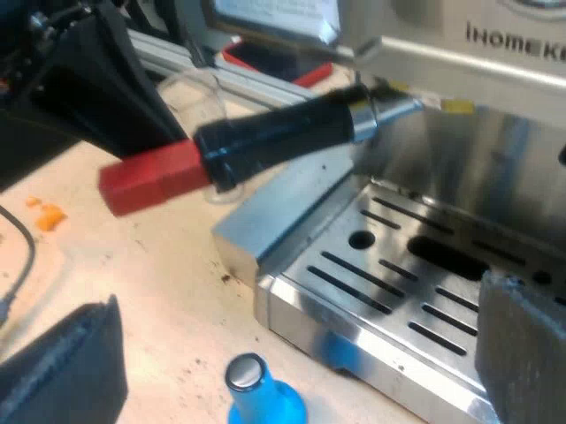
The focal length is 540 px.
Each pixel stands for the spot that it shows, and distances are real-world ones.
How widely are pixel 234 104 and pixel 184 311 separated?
11.61 inches

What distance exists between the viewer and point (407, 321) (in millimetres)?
327

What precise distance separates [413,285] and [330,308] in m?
0.06

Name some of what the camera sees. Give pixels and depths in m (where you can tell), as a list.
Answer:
- wooden table (150, 283): 0.450 m
- blue tamper (261, 393): 0.302 m
- handle (283, 137): 0.257 m
- drip tray (398, 274): 0.354 m
- measuring glass (202, 97)

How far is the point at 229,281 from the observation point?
43.9cm

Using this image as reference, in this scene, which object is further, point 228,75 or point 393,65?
point 228,75

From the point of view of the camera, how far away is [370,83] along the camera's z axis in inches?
10.79

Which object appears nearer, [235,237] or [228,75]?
[235,237]

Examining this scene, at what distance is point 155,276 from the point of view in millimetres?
454

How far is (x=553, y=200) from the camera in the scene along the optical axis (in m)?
0.33

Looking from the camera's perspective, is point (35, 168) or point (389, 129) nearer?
point (389, 129)

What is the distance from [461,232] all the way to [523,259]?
0.142 ft

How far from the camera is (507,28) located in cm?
16.0

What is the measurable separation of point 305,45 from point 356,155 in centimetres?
21.2

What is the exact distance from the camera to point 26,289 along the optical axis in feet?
1.51

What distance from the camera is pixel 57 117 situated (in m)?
0.24

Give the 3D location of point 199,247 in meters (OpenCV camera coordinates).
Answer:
(-0.080, 0.023, 0.473)

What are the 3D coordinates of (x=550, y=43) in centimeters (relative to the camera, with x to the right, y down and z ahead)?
(7.4, -5.1, 15.5)
